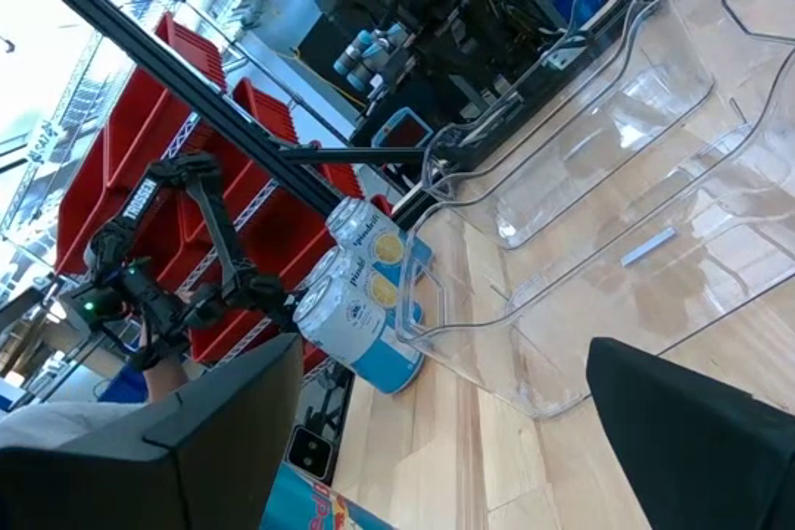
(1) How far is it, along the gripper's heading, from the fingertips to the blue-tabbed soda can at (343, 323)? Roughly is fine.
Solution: 11 inches
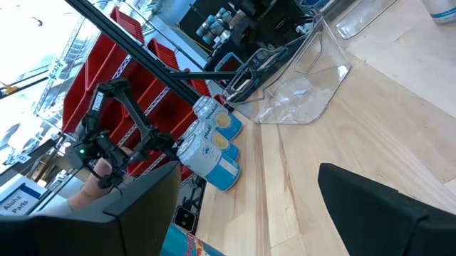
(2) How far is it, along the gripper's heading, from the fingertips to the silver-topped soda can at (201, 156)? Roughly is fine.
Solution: 11 inches
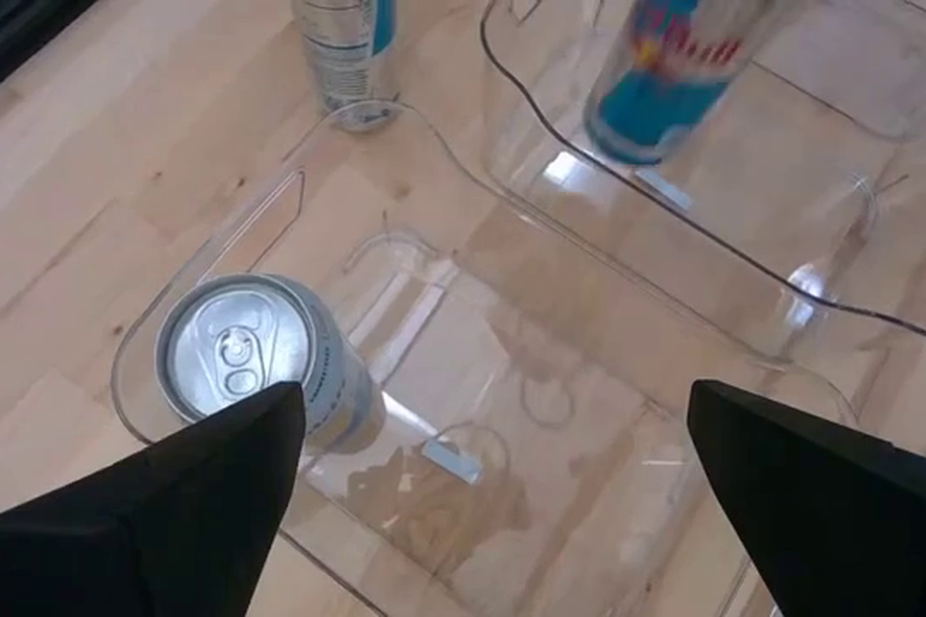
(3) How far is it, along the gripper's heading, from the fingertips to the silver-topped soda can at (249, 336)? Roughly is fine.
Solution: 3 inches
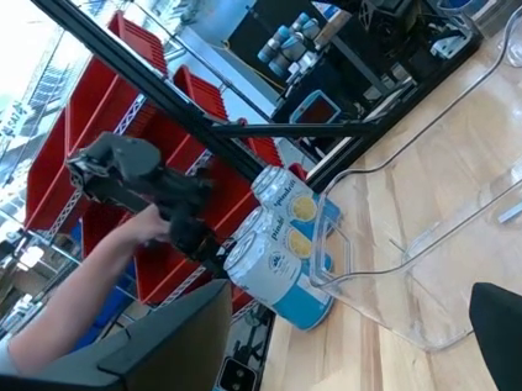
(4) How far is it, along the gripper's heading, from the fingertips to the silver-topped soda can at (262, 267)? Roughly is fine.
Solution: 11 inches
